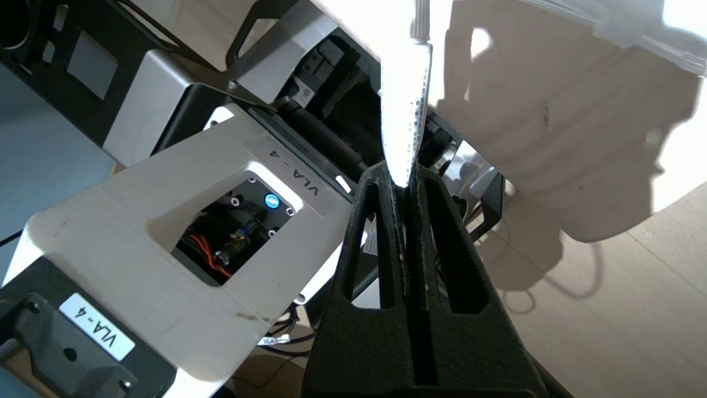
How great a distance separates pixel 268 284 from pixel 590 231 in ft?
0.668

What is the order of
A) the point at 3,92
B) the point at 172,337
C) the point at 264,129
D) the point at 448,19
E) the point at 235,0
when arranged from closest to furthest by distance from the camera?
the point at 448,19 < the point at 172,337 < the point at 264,129 < the point at 3,92 < the point at 235,0

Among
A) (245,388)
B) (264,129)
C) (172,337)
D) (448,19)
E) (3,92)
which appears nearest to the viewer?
(448,19)

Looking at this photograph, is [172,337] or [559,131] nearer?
[559,131]

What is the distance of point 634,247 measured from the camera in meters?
0.955

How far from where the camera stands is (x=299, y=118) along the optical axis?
53.5 cm

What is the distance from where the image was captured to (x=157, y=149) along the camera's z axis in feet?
1.530

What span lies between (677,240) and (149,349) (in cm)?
105.4

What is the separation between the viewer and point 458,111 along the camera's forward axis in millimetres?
220

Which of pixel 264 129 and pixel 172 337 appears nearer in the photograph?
pixel 172 337

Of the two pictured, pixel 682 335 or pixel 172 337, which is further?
pixel 682 335

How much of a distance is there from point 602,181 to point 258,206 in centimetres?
36.2

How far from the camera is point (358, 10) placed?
21.1 centimetres

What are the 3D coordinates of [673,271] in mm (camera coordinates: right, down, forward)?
(705, 158, 943)

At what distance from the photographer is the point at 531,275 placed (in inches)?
42.45

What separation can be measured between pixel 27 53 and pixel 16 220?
73.9 centimetres

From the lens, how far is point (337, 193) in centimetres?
44.6

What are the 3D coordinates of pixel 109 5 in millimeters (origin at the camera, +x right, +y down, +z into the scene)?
(-238, -189, 427)

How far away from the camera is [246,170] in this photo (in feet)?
1.308

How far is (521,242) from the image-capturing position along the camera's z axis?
41.48 inches

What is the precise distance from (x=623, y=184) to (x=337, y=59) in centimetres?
67.4

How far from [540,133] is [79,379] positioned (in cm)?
25.9

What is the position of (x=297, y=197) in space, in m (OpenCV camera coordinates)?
(-0.051, -0.001, 0.401)
